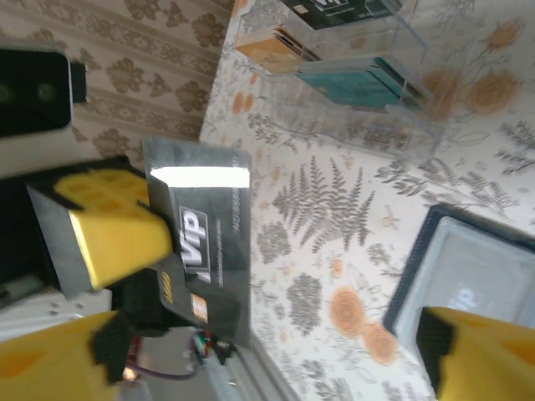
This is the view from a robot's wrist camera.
### Based on the image, should the gripper go left or right to approach the dark credit card marked VIP @ column 205, row 234?
left

### Up or down: where is the card holder @ column 355, row 82 in the image relative to the dark credit card marked VIP @ column 205, row 234?
up

### Imagine someone sliding the dark credit card marked VIP @ column 205, row 234 over to the card holder @ column 355, row 82. Right or left, in the image?
right

### Will the fingertips stop short of the dark credit card marked VIP @ column 205, row 234 if the gripper is pushed forward 0.1 m?
No

### Relative to the card holder @ column 355, row 82, is the dark credit card marked VIP @ column 205, row 234 closer to or farther from the camera?
closer

